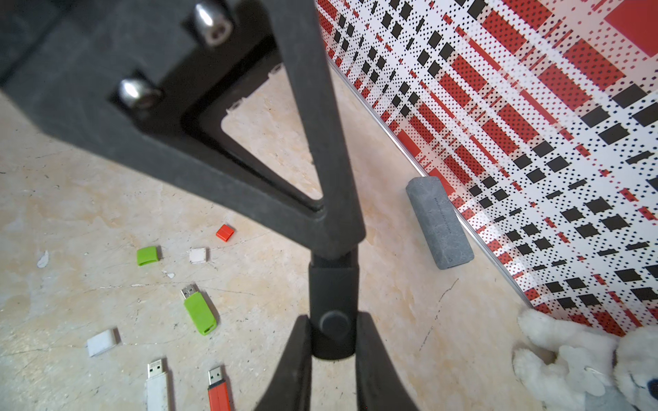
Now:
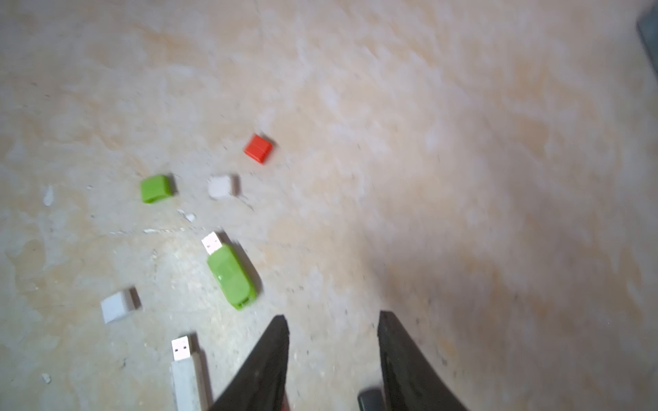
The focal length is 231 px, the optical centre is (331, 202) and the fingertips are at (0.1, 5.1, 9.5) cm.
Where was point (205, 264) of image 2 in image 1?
[181, 306]
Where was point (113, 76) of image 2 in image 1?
[121, 179]
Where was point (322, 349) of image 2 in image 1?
[257, 357]
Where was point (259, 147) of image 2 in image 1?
[227, 232]
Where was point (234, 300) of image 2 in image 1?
[202, 328]
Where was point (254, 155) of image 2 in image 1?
[222, 236]
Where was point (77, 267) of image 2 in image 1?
[63, 315]
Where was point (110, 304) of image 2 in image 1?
[97, 340]
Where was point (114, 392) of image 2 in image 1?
out of view
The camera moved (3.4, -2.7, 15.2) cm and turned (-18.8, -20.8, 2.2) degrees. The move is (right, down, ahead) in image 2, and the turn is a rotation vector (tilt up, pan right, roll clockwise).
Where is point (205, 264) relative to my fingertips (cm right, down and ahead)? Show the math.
Match in image 1: (181, 306)
Lens distortion: small
Corrected for the turn = (181, 306) rotated by (18.8, 20.8, -2.2) degrees = (290, 219)
Parallax in x = 290 - 205 = 85 px
Pixels from centre = 290 - 331 = -41 px
Depth = (focal length * move right - pixels from centre * move ahead) / parallax = (231 * 3.4 - (-41) * 15.2) / 85 = (785.4 - (-623.2)) / 85 = 1408.6 / 85 = 16.6 cm
Right of the camera ~ -9.1 cm
Down from the camera ~ 4.2 cm
From the fingertips = (right, down, depth) - fingertips = (-9.1, 4.2, 16.6) - (0.1, 5.1, 9.5) = (-9.2, -0.9, 7.1) cm
Between the fingers? no
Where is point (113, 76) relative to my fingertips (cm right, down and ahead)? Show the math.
Match in image 1: (121, 179)
Lens distortion: small
Corrected for the turn = (121, 179) rotated by (18.8, 20.8, -2.2) degrees = (229, 116)
Parallax in x = 229 - 113 = 116 px
Pixels from centre = 229 - 331 = -102 px
Depth = (focal length * move right - pixels from centre * move ahead) / parallax = (231 * 3.4 - (-102) * 15.2) / 116 = (785.4 - (-1550.4)) / 116 = 2335.8 / 116 = 20.1 cm
Right of the camera ~ -19.1 cm
Down from the camera ~ -10.2 cm
From the fingertips = (right, down, depth) - fingertips = (-19.1, -10.2, 20.1) - (0.1, 5.1, 9.5) = (-19.2, -15.3, 10.6) cm
Between the fingers? no
